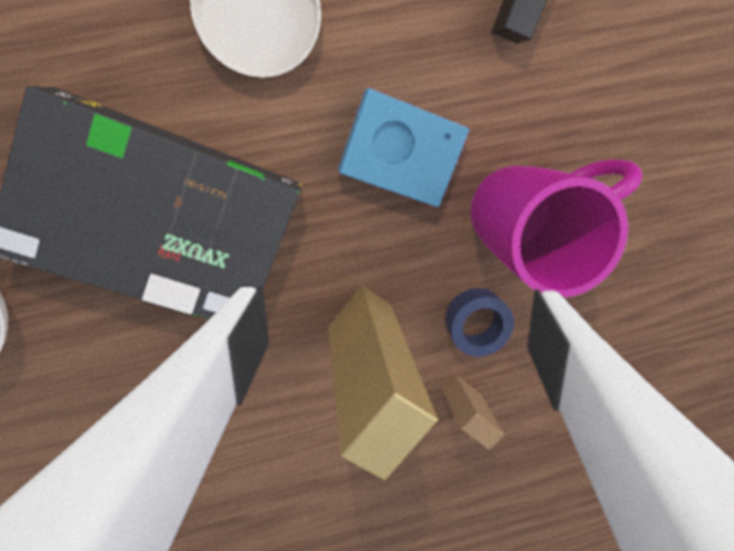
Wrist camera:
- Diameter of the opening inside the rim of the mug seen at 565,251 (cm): 6
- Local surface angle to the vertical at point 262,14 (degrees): 90
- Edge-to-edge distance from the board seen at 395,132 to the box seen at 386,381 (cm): 7
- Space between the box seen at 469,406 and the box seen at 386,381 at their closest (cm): 8
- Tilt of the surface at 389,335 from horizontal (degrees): 90
